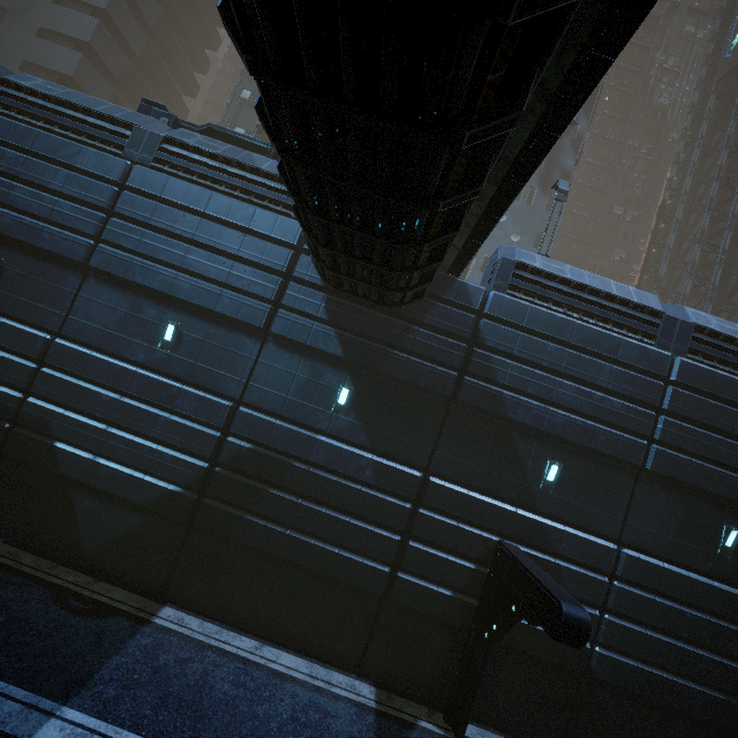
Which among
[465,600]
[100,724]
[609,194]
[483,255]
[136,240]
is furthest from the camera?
[609,194]

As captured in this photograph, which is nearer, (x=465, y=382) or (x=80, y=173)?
(x=465, y=382)

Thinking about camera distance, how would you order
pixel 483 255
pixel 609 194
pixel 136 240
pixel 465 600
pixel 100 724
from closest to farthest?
pixel 100 724 < pixel 465 600 < pixel 136 240 < pixel 483 255 < pixel 609 194

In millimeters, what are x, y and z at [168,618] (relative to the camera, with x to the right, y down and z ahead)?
(-5430, 6776, 10016)

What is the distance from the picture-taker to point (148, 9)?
31375mm

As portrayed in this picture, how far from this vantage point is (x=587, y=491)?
1101 centimetres

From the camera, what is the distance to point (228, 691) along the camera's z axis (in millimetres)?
8500

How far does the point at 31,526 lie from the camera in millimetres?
10766

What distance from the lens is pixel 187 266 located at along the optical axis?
1139 centimetres

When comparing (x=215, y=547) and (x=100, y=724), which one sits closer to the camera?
(x=100, y=724)

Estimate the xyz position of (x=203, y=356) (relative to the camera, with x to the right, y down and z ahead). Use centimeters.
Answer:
(-508, -37, 1132)

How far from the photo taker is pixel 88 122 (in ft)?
41.1

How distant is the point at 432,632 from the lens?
34.7ft

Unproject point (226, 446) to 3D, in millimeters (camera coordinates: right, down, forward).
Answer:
(-4185, 2287, 10844)

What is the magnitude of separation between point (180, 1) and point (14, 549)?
46.3 metres

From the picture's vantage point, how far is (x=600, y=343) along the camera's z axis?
11.3m

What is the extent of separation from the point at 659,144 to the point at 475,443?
67520 millimetres

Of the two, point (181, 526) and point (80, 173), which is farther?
point (80, 173)

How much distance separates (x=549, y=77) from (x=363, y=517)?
1033 cm

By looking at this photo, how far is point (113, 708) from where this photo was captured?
721 cm

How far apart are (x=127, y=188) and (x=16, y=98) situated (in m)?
5.56

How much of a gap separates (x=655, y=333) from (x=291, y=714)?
47.8ft

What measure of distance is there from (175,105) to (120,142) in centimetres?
3440
